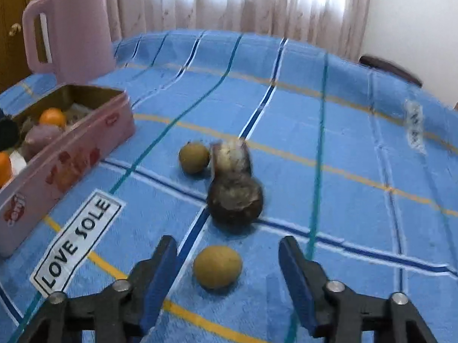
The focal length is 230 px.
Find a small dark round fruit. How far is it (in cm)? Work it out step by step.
Position in the image: (235, 197)
Opposite edges: (207, 200), (263, 200)
Size in the image = 263 - 207 = 56 px
Physical size: about 3.6 cm
Distance from the camera = focal length * physical size / size in the image = 230 * 3.6 / 56 = 14.8 cm
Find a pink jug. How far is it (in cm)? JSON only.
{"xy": [76, 10], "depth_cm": 26.5}
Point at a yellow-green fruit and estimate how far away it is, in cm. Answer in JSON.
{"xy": [218, 265], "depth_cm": 11.5}
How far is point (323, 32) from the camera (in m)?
1.501
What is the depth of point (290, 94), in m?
0.302
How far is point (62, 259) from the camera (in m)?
0.124
